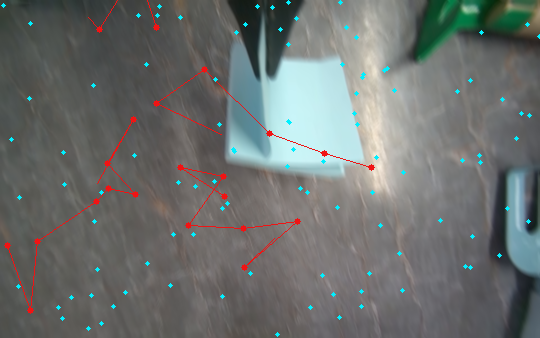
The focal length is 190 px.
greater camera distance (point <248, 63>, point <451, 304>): point <451, 304>
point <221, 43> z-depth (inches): 6.2
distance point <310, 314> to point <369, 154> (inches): 5.6
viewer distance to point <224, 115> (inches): 6.4
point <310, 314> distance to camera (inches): 6.8
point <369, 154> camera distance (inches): 6.2
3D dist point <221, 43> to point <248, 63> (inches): 2.4
